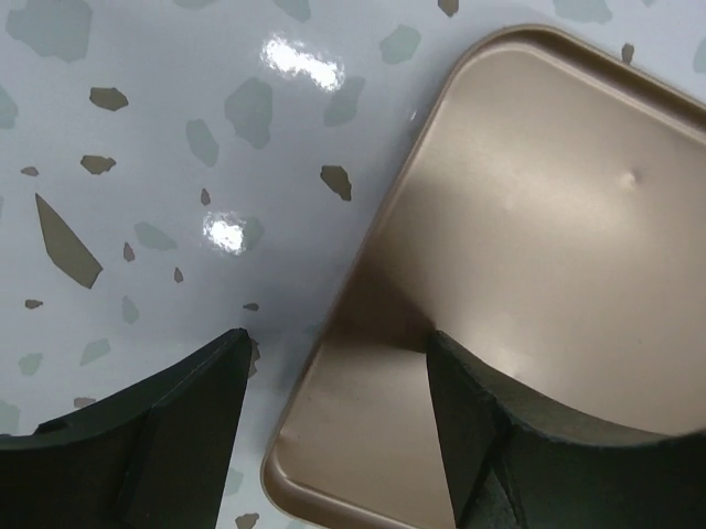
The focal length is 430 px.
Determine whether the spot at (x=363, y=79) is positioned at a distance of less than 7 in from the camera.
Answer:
yep
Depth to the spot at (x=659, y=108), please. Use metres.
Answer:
0.127 m
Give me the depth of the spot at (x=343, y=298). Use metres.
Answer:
0.147 m
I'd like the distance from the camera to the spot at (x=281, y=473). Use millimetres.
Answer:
173 mm
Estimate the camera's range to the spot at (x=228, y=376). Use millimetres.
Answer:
123 mm
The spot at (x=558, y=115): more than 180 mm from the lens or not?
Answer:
nope
